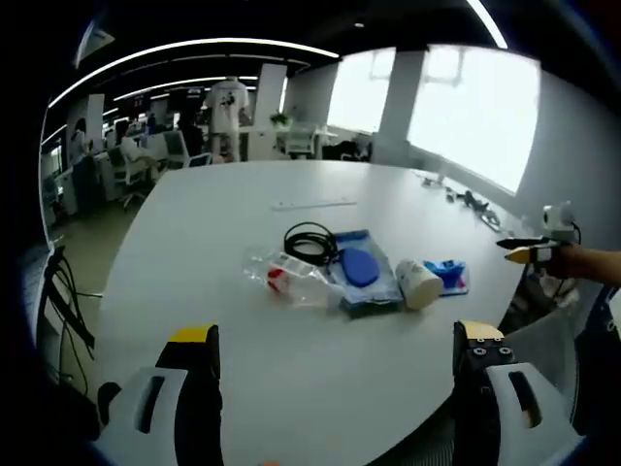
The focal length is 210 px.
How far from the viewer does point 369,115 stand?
10.527ft

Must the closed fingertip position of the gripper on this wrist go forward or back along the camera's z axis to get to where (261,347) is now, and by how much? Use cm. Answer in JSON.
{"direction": "forward", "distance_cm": 11.3}

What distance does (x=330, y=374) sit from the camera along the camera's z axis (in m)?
0.223

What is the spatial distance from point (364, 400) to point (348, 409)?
23 mm

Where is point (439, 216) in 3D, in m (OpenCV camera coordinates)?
(0.450, -0.096, 0.774)

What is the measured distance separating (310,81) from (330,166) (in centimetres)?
514.0

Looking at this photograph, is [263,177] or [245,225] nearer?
[245,225]

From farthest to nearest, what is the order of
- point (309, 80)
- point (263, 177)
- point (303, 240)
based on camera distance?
point (309, 80) → point (263, 177) → point (303, 240)

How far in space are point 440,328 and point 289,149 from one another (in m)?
3.407

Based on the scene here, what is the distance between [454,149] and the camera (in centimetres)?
206.1

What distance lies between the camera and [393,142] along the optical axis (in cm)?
156.0

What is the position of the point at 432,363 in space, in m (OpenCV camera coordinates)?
(0.153, 0.188, 0.243)

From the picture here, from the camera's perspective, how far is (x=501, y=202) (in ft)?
5.455

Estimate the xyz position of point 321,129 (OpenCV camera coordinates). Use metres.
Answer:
(-0.169, -1.961, 3.332)

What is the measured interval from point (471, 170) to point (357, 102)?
2.585 m

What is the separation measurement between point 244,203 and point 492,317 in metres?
0.721

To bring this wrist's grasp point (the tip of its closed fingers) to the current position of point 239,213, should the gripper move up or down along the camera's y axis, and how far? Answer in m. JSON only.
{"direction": "up", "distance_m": 0.121}

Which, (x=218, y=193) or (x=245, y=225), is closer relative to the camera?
(x=245, y=225)

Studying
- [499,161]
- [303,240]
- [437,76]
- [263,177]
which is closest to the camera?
[303,240]

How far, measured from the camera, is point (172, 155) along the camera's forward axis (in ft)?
5.629

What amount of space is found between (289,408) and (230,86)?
2.830 m

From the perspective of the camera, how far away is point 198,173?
765mm

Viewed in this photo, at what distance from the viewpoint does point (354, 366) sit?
23.6cm

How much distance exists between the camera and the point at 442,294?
373 millimetres

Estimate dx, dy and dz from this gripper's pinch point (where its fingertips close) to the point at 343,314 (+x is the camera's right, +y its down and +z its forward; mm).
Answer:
(23, 68, 187)

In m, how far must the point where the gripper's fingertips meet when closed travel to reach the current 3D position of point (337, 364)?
0.160
